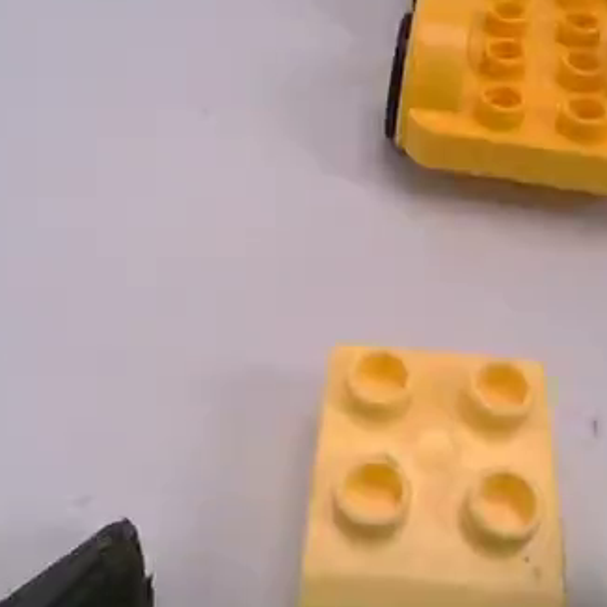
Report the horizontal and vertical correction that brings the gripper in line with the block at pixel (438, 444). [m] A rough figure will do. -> 0.01 meters to the right; 0.02 meters up.
